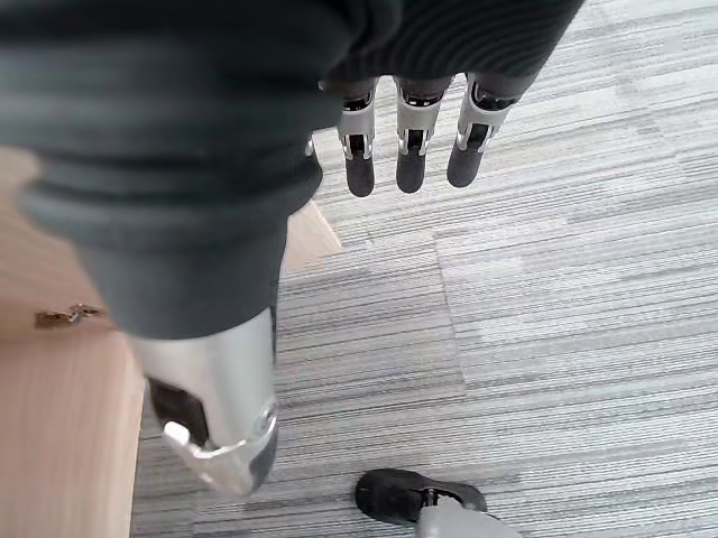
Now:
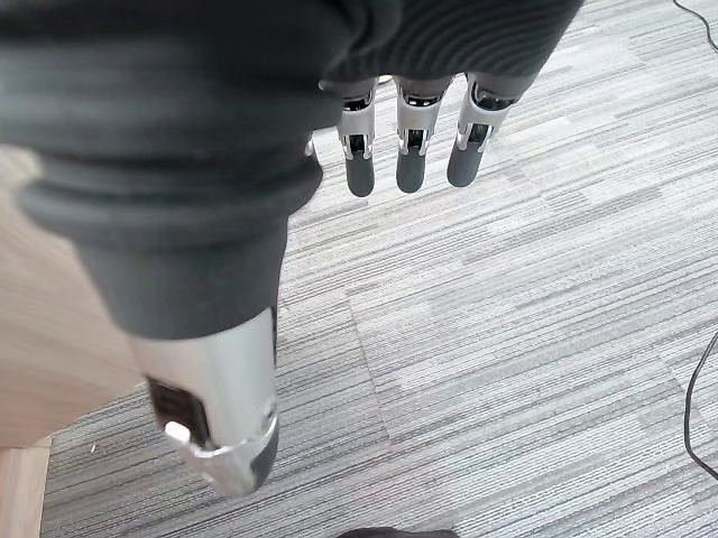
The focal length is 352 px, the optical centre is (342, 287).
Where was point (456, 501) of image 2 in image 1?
[524, 452]
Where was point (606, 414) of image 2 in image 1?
[700, 403]
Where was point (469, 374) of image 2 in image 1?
[556, 339]
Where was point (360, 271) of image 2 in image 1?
[450, 214]
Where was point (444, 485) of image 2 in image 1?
[515, 436]
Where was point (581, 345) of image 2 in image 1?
[688, 330]
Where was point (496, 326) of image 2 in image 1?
[595, 295]
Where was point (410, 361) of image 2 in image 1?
[493, 314]
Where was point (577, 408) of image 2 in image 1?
[669, 392]
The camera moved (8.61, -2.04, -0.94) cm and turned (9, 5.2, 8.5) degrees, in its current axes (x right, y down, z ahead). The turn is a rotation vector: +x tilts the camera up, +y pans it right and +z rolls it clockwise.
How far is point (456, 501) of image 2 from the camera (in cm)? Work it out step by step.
Same point in image 1: (524, 452)
Lens distortion: small
Corrected for the turn = (524, 452) rotated by (-9, -5.2, -8.5) degrees = (525, 487)
Parallax in x = 525 - 456 = 69 px
Pixels from centre = 525 - 342 = 183 px
Depth = (focal length * move right - pixels from centre * move ahead) / parallax = (352 * 8.61 - 183 * (-0.94)) / 69 = (3030.72 - (-172.02)) / 69 = 3202.74 / 69 = 46.4 cm
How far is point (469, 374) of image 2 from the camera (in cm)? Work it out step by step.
Same point in image 1: (556, 339)
Lens distortion: small
Corrected for the turn = (556, 339) rotated by (-9, -5.2, -8.5) degrees = (529, 363)
Parallax in x = 529 - 469 = 60 px
Pixels from centre = 529 - 342 = 187 px
Depth = (focal length * move right - pixels from centre * move ahead) / parallax = (352 * 8.61 - 187 * (-0.94)) / 60 = (3030.72 - (-175.78)) / 60 = 3206.5 / 60 = 53.4 cm
